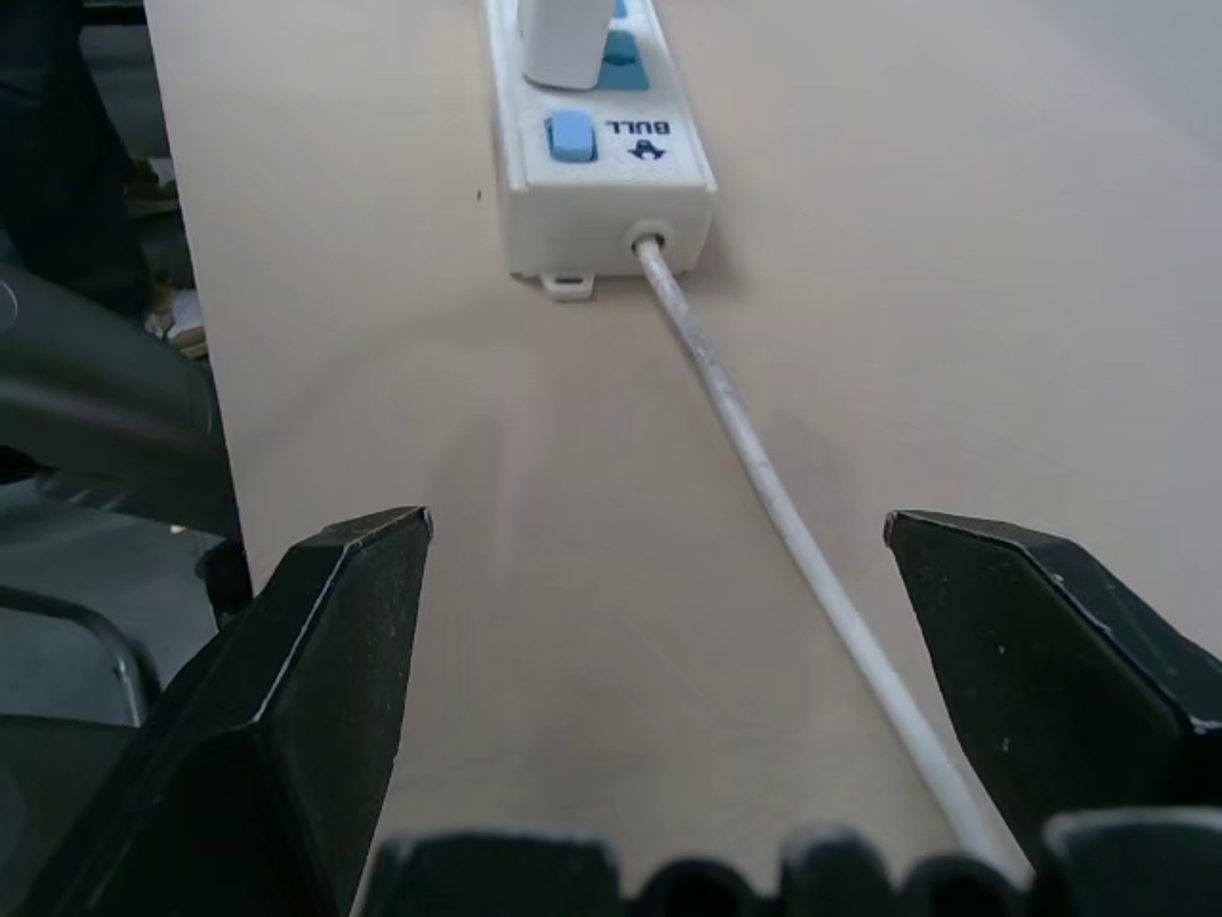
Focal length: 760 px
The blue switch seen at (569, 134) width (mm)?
Around 14 mm.
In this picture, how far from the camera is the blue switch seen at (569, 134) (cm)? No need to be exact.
Around 21 cm.
